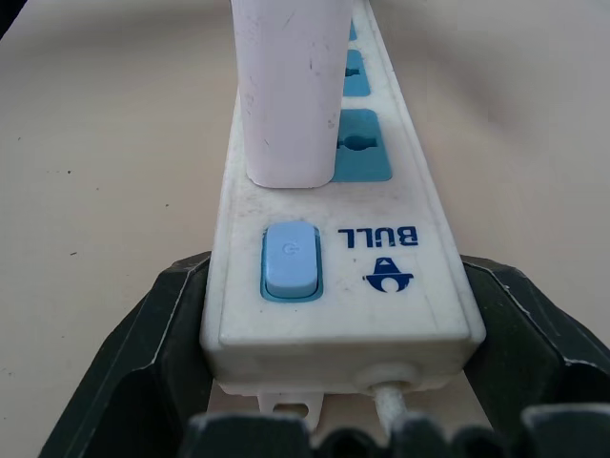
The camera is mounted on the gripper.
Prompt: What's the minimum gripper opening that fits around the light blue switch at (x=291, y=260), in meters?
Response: 0.011 meters

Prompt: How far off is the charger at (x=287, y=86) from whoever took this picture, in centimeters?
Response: 7.5 centimeters

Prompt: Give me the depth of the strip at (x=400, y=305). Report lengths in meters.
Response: 0.074 meters

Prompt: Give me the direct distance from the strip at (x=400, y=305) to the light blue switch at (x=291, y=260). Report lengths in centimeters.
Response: 2.3 centimeters

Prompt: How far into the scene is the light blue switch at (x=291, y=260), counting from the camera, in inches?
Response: 3.0 inches

